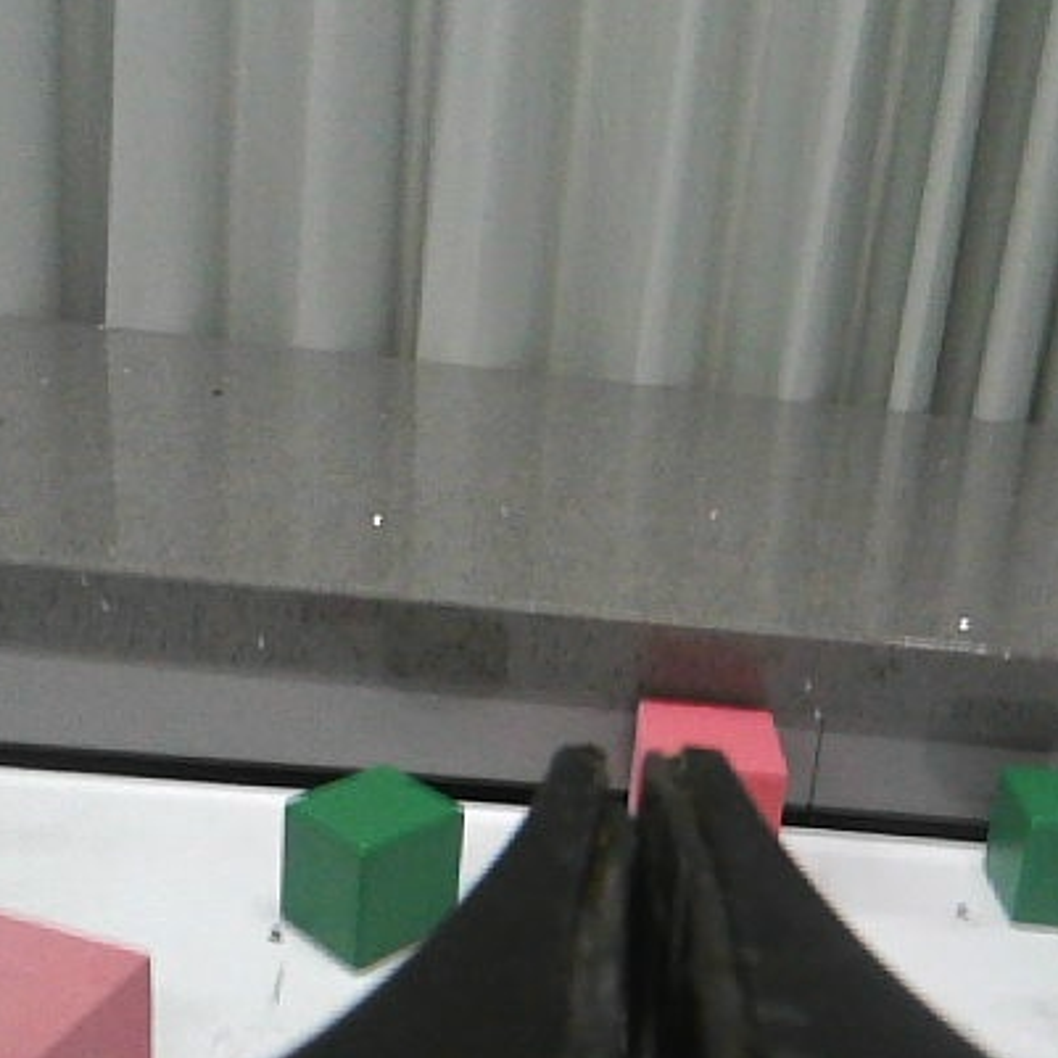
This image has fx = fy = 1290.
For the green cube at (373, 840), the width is 6 cm.
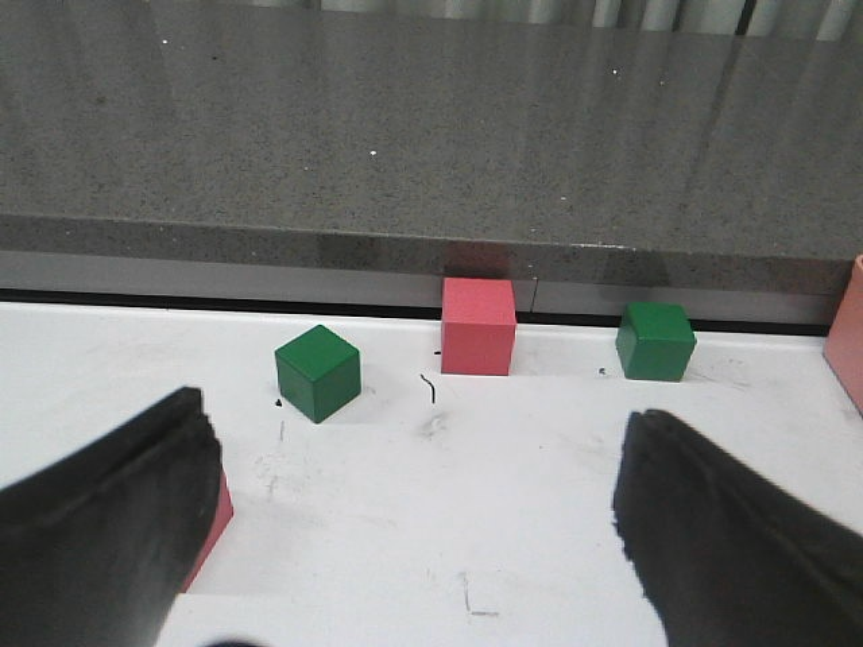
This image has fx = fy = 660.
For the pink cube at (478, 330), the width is 6 cm.
